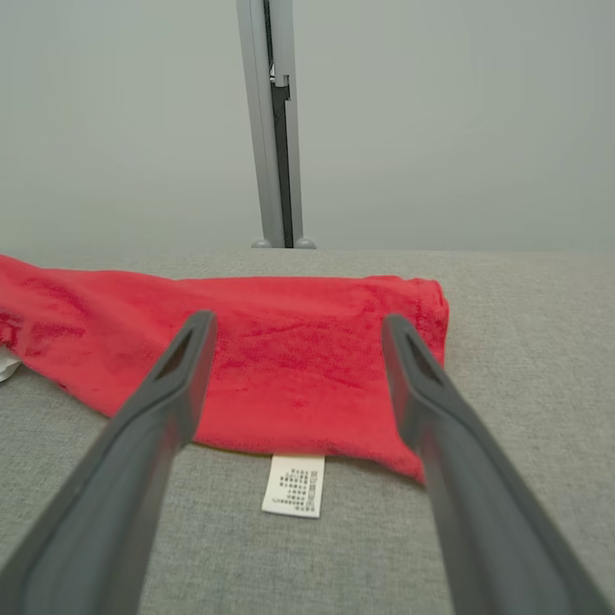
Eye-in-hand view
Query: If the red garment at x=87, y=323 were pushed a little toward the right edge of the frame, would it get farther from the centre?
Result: no
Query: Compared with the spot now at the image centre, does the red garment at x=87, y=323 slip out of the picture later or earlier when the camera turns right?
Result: earlier
